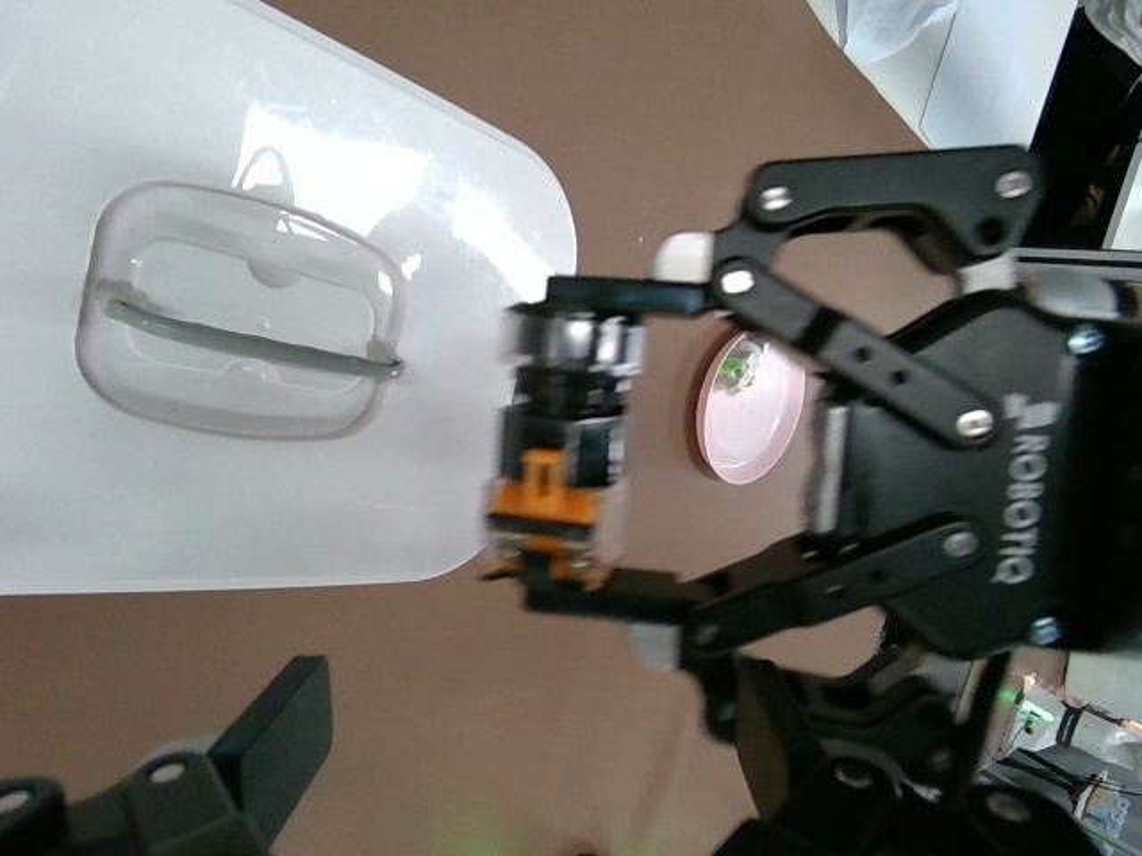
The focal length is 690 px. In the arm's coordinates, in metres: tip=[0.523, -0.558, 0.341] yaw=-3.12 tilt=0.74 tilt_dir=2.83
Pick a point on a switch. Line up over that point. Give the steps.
Switch: pixel (557, 469)
Going straight down, the gripper lands at: (266, 482)
Offset right in the image ≈ 0.009 m
Offset up in the image ≈ 0.056 m
Image right, in the arm's axes = (cos(yaw), sin(yaw)) = (cos(-3.12), sin(-3.12)) = (-1.000, -0.022)
Image up, in the arm's axes = (-sin(yaw), cos(yaw)) = (0.022, -1.000)
Move = offset right × image right + offset up × image up = 0.009 × (-1.000, -0.022) + 0.056 × (0.022, -1.000) = (-0.008, -0.056) m
Target = tip + move = (0.523, -0.558) + (-0.008, -0.056) = (0.515, -0.614) m
Length of the move = √((-0.008)² + (-0.056)²) = 0.057 m
Lined up to begin with (within 0.02 m)? 0.057 ≥ 0.02, so no
